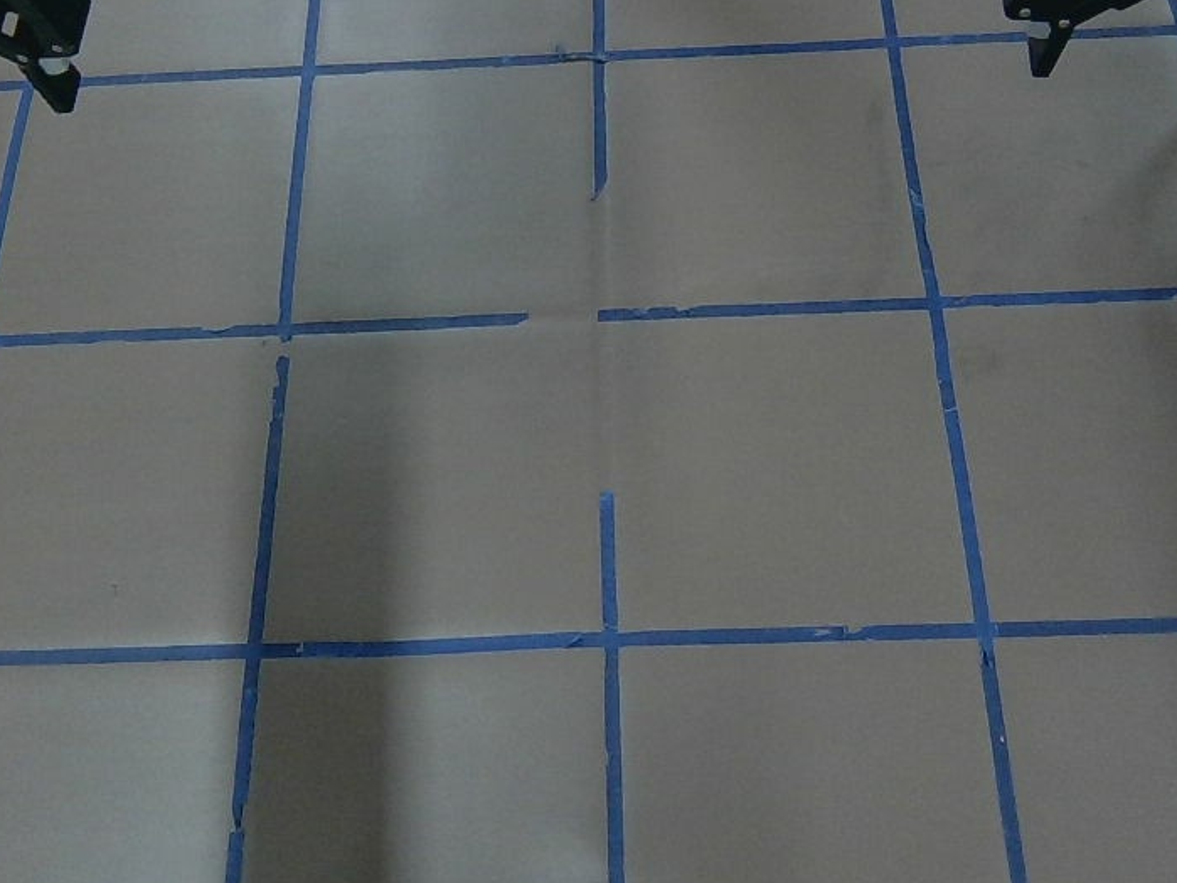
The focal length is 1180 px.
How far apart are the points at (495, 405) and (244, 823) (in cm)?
32.1
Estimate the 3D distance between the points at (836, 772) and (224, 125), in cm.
68.4
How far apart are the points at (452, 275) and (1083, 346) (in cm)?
47.0
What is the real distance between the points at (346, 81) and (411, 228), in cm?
15.7
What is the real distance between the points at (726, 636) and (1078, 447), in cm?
28.3
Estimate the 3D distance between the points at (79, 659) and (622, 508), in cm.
38.3
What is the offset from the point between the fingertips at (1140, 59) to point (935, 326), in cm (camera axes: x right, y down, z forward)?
0.5, 12.0, 32.6
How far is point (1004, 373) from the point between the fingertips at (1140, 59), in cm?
34.8
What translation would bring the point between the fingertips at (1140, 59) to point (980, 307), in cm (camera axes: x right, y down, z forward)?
4.0, 10.6, 33.1
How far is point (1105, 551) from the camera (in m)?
0.793
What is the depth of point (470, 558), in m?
0.814
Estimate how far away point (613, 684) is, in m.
0.772
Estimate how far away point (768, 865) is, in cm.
72.1
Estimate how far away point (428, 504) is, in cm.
83.1
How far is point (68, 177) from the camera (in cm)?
96.0
